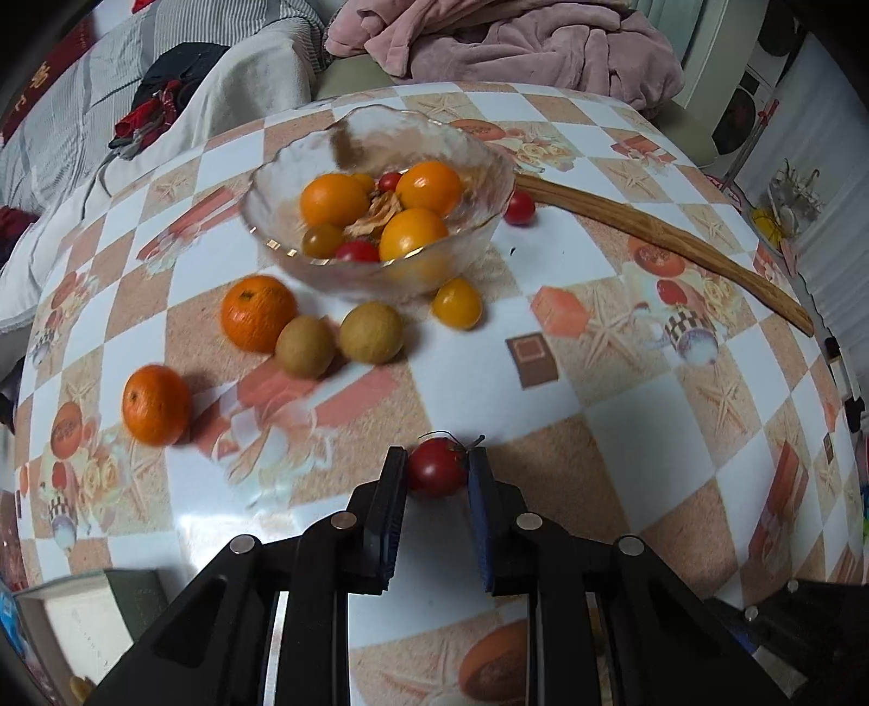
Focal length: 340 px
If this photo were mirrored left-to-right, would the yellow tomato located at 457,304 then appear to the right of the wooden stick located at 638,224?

yes

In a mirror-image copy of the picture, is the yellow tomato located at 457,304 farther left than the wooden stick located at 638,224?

no

